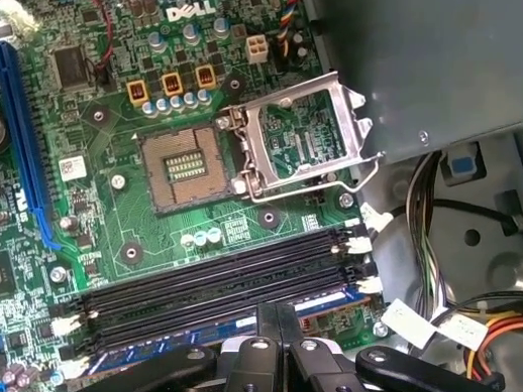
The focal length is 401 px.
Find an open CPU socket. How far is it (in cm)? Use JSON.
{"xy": [181, 163], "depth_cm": 21.4}
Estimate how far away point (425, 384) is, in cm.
9.0
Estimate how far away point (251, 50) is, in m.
0.212
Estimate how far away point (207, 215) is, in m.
0.214
